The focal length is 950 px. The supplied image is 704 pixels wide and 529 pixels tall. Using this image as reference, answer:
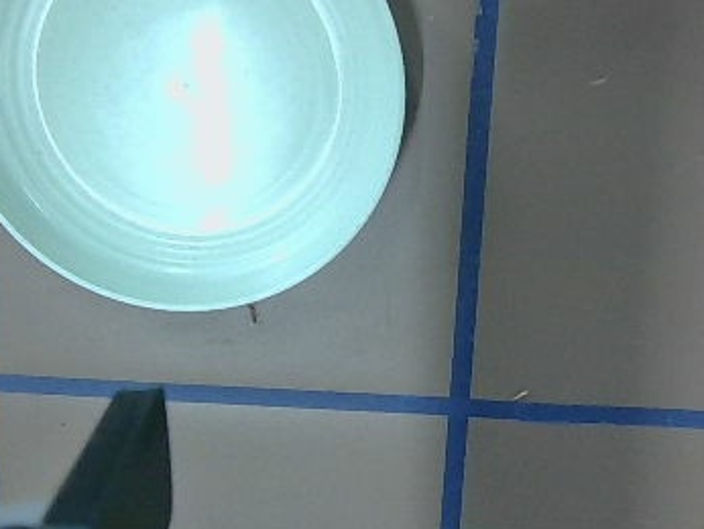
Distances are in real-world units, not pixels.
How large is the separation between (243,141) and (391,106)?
72 mm

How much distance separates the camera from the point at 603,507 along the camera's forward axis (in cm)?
48.8

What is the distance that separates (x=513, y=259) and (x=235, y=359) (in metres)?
0.144

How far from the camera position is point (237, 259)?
0.440 m

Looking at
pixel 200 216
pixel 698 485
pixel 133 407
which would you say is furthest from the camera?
pixel 698 485

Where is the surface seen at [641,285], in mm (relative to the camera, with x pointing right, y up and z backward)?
(136, -10, -444)

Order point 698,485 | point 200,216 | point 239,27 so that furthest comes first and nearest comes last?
point 698,485 → point 200,216 → point 239,27

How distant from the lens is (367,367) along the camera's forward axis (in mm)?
470

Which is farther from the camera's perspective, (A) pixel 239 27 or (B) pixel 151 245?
(B) pixel 151 245

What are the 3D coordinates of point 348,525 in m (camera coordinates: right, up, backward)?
(-0.001, -0.133, -0.503)

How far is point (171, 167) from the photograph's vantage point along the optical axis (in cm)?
43.4

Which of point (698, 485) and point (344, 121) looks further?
point (698, 485)

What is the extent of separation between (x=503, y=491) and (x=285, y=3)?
264mm

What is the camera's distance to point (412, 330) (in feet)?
1.514

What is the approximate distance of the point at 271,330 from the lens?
46.7 centimetres

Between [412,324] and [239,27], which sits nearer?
[239,27]

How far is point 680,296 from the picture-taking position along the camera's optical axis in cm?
44.5

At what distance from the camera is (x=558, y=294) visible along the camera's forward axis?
0.449 metres

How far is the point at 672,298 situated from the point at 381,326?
0.138 meters

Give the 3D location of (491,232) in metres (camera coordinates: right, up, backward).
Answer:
(0.065, 0.015, -0.441)

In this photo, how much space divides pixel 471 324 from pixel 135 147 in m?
0.177

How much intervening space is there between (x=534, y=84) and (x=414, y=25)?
0.059 m

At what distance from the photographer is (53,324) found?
1.554 ft
